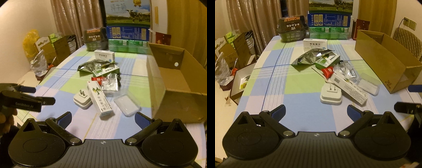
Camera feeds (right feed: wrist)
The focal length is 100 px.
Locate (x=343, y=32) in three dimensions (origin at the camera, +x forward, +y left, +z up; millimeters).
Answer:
(580, -172, 355)

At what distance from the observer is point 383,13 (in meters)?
0.669

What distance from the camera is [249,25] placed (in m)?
0.864

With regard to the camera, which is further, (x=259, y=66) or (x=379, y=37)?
(x=379, y=37)

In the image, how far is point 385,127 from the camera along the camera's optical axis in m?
0.058

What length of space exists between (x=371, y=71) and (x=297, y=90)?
1.051ft

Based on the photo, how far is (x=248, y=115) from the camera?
7.3 centimetres

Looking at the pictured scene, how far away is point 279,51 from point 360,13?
949 millimetres

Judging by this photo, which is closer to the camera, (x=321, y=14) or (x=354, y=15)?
(x=321, y=14)

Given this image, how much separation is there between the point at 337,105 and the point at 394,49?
1.670ft

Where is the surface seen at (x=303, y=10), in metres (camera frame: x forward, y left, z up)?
(0.806, 0.163, 0.795)

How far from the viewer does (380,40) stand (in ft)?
1.625

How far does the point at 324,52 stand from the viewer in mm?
404

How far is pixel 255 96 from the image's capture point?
29.6 cm

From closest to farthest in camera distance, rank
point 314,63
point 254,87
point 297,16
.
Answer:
point 254,87
point 314,63
point 297,16

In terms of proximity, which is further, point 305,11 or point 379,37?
point 305,11

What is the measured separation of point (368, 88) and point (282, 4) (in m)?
1.438

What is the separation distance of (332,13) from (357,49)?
281mm

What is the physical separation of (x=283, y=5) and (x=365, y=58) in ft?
4.284

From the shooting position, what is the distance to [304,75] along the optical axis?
0.364m

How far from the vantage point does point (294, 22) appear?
477 millimetres

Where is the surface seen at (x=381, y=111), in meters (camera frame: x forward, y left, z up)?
(0.252, -0.199, -0.086)

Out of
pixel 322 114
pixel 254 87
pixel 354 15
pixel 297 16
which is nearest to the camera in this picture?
pixel 322 114
